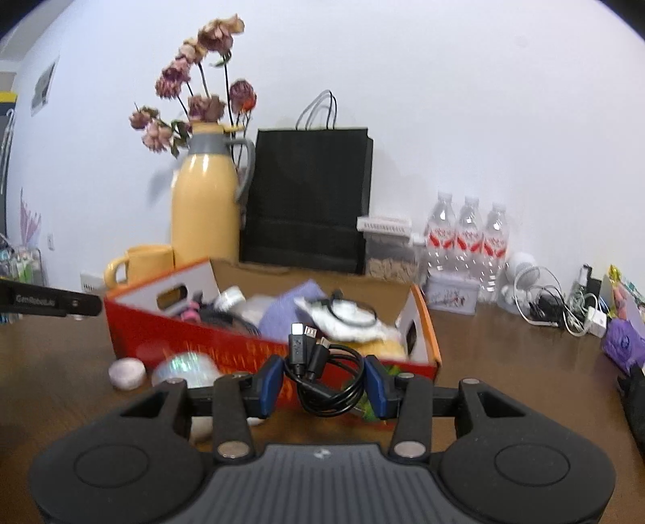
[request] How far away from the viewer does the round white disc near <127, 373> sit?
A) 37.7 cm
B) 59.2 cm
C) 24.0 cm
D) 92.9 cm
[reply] C
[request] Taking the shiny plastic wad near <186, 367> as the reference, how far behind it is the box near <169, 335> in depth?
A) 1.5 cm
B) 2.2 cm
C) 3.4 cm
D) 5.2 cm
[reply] D
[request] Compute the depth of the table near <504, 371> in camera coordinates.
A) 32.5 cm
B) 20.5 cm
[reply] A
